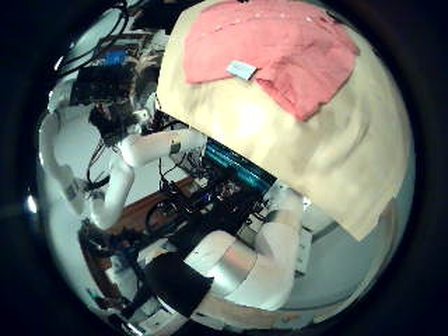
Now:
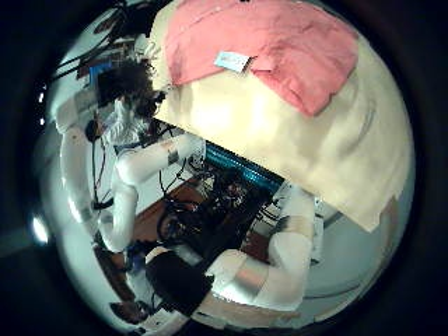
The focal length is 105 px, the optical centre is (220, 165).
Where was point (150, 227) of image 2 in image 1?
[138, 219]
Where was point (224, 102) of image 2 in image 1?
[230, 104]
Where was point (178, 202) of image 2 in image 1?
[174, 186]
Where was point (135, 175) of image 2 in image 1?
[136, 157]
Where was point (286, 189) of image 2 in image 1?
[276, 190]
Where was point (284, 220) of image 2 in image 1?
[274, 213]
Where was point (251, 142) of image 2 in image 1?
[249, 141]
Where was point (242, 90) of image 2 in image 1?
[247, 95]
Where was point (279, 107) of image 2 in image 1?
[275, 112]
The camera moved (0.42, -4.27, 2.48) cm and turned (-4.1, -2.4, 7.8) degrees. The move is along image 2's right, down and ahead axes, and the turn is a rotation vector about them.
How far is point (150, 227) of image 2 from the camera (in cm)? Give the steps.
Match in image 1: (138, 219)
Lens distortion: too large to triangulate
Depth ~ 115.1 cm
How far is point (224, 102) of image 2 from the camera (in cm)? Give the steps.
Match in image 1: (230, 104)
Lens distortion: too large to triangulate
Depth ~ 25.5 cm
